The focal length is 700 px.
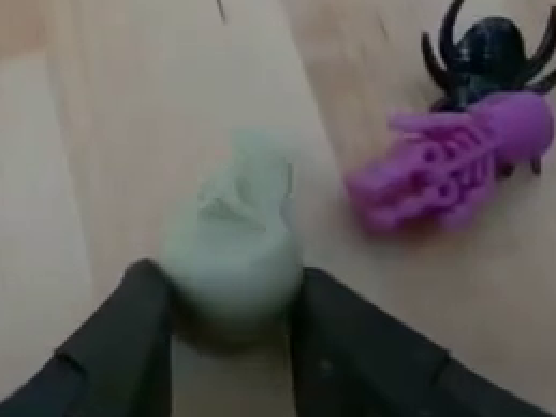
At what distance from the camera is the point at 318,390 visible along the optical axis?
0.299ft

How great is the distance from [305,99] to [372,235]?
0.089ft

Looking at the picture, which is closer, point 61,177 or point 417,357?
point 417,357

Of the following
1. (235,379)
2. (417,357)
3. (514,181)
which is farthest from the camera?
(514,181)

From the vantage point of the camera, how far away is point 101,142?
0.118 m

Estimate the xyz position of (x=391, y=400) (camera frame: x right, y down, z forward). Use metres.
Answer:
(0.011, 0.019, 0.071)

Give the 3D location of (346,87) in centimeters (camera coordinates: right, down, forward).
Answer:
(1.2, -2.3, 13.1)

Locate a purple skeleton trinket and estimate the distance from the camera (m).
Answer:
(447,160), 0.118 m

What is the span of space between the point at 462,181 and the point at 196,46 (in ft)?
0.171

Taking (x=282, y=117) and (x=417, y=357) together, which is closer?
(x=417, y=357)

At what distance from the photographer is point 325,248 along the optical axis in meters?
0.121

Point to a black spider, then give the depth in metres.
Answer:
[488,52], 0.131 metres

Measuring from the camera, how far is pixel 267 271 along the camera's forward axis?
102 mm

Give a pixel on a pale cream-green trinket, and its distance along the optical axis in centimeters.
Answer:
(232, 241), 10.4 centimeters

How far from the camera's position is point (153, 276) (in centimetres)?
10.2

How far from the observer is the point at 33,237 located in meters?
0.110

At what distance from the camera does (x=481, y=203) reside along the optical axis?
12.0cm

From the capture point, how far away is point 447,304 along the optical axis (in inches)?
4.81
